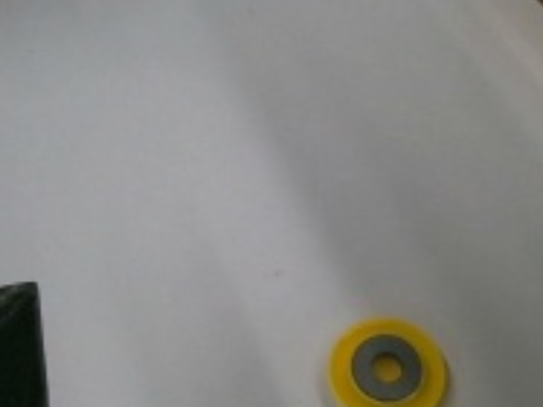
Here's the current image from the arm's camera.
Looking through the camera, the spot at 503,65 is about 0.22 m away.
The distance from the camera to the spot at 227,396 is 0.16 m.
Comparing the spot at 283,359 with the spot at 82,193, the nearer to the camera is the spot at 283,359.
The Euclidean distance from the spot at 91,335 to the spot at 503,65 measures 0.17 m.
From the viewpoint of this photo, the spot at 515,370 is 0.16 m away.
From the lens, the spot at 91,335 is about 0.17 m away.
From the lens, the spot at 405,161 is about 0.20 m away.
